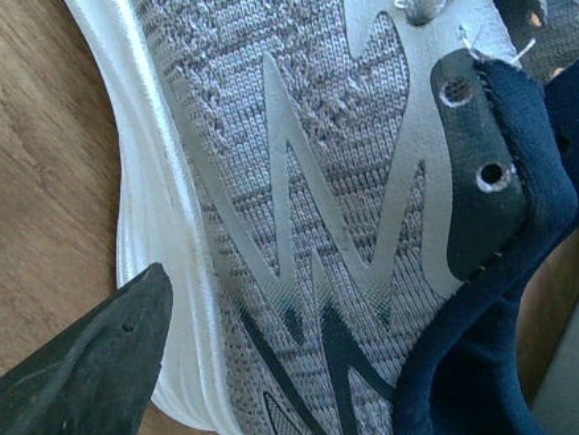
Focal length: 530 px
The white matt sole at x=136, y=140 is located 7.1 centimeters from the end effector's fingertips.
